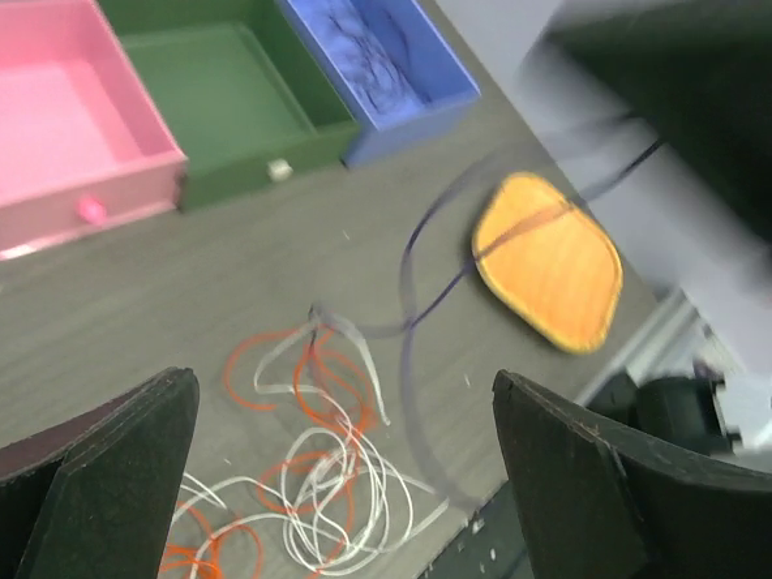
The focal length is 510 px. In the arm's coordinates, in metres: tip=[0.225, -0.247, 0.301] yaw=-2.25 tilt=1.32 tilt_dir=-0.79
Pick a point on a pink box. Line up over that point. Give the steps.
Pink box: at (58, 150)
Going straight down, the gripper lands at: (201, 482)
Error right in the image ≈ -0.150 m
Error up in the image ≈ 0.261 m
Image right, in the arm's axes = (cos(yaw), sin(yaw)) = (cos(-2.25), sin(-2.25)) = (-0.628, -0.778)
Image up, in the arm's axes = (-sin(yaw), cos(yaw)) = (0.778, -0.628)
Move = error right × image right + error up × image up = -0.150 × (-0.628, -0.778) + 0.261 × (0.778, -0.628) = (0.297, -0.047) m
Target = tip + move = (0.225, -0.247) + (0.297, -0.047) = (0.522, -0.294) m
Length of the move = √(0.297² + (-0.047)²) = 0.301 m
Already lined up (within 0.02 m)? 0.301 ≥ 0.02, so no
